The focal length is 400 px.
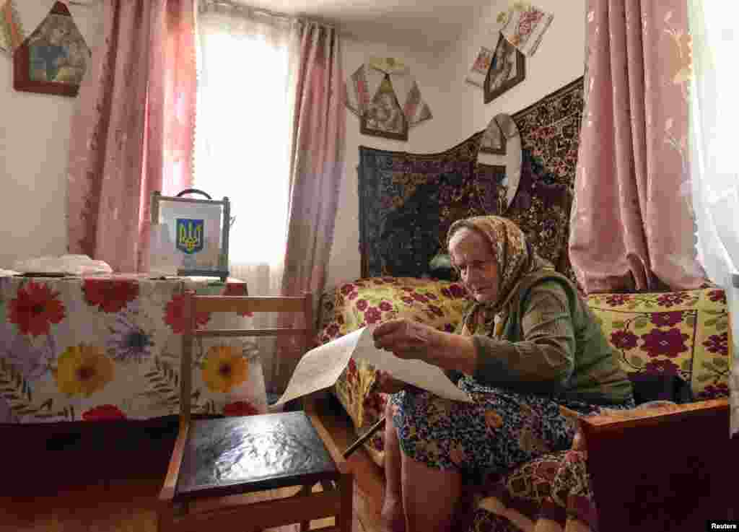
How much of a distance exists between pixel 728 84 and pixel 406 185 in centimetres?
180

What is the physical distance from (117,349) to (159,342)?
0.43 feet

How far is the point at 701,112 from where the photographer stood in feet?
4.09

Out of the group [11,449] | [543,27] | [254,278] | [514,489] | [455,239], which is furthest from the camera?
[254,278]

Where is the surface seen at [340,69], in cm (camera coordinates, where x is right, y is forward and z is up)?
(-19, 263, 130)

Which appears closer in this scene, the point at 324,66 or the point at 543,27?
the point at 543,27

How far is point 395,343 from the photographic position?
741mm

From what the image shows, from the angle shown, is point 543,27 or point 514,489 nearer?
point 514,489

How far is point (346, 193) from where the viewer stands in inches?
107

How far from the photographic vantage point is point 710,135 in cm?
123

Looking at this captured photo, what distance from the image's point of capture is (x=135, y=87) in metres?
2.18

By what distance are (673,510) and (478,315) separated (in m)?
0.57

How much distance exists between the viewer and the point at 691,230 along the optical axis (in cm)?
126

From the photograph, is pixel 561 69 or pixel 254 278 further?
pixel 254 278

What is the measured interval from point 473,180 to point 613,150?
1.08 meters

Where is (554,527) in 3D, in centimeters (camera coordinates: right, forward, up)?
(32, 69, -45)

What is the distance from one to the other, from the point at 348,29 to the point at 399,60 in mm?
417

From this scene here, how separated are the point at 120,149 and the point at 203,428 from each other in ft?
5.84

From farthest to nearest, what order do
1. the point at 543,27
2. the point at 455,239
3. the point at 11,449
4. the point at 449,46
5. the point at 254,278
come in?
the point at 449,46 → the point at 254,278 → the point at 543,27 → the point at 11,449 → the point at 455,239

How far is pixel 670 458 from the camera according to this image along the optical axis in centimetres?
69

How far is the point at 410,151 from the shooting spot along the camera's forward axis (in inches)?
113

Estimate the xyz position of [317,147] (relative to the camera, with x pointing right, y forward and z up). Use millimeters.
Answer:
(-329, 2531, 754)

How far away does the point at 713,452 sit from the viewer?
0.74 metres
